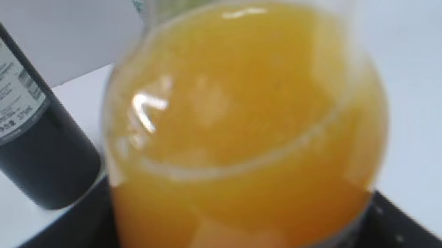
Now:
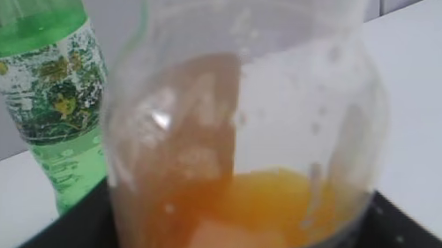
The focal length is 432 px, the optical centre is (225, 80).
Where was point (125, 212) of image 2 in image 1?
on the gripper
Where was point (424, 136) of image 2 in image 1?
out of view
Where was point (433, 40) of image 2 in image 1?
out of view
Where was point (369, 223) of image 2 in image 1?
on the gripper
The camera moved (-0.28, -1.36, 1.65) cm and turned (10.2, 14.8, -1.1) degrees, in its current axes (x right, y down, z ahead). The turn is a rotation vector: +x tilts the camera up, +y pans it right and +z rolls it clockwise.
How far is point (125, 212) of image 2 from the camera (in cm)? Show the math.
In image 1: it moves with the camera, so can't triangulate
Depth ≈ 10.1 cm
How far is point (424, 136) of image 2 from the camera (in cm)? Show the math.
In image 1: out of view, so can't triangulate
Depth ≈ 34.9 cm
